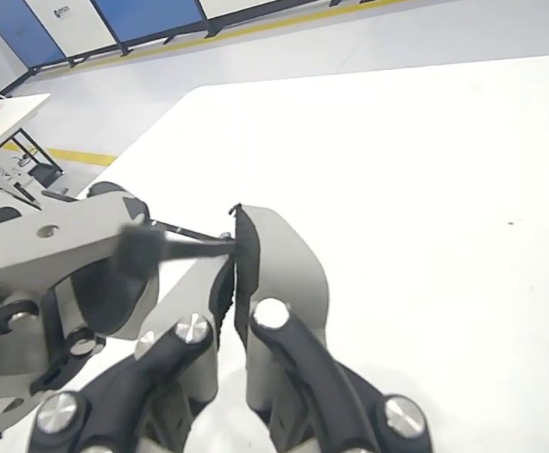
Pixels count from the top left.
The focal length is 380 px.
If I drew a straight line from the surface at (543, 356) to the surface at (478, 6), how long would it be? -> About 200.6 cm apart.
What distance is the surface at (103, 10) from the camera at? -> Somewhere near 319.4 cm.
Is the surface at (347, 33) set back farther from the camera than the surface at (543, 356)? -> Yes
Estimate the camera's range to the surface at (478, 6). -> Close to 172.8 cm.
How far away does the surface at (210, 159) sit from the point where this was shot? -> 48.0 cm, roughly.
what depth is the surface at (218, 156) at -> Around 47.8 cm.
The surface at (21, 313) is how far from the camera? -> I'd estimate 10.3 cm.
